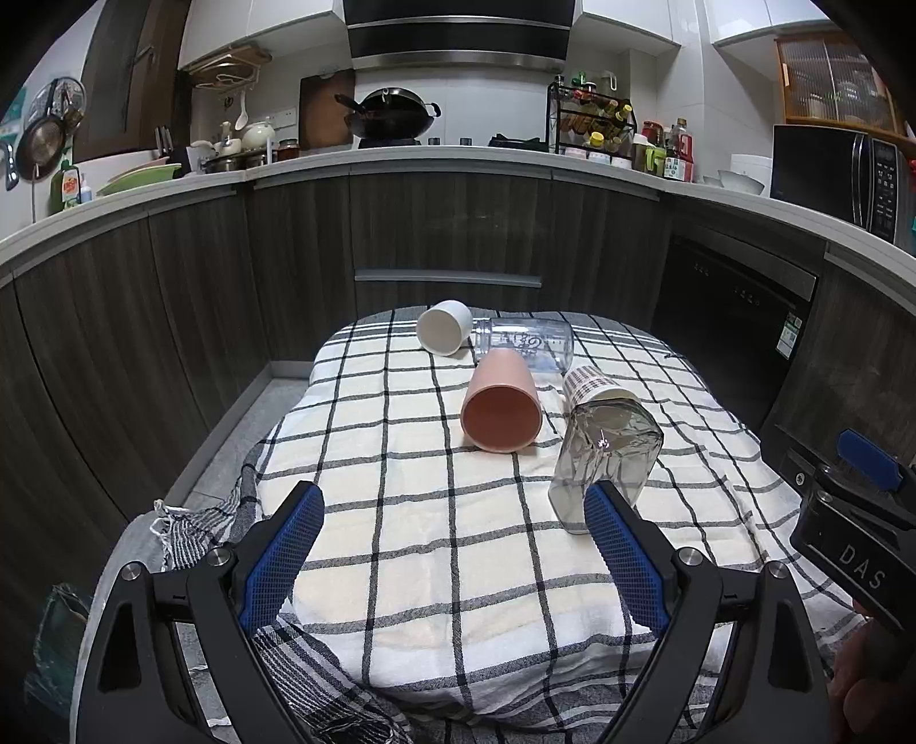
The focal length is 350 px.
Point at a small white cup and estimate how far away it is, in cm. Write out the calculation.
Pixel: (446, 324)
Opposite edges: (426, 350), (461, 302)
Size in the image = √((461 - 426)² + (350 - 302)²) = 59 px
Real size ≈ 8.3 cm
Distance = focal length · real size / size in the image = 350 · 8.3 / 59 = 49.2 cm
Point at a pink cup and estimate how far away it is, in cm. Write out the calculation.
Pixel: (501, 409)
Opposite edges: (461, 412), (536, 391)
Size in the image = √((536 - 461)² + (412 - 391)²) = 78 px
Real size ≈ 7.0 cm
Distance = focal length · real size / size in the image = 350 · 7.0 / 78 = 31.4 cm
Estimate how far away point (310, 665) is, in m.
0.139
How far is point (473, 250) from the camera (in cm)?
101.2
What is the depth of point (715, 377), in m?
0.713
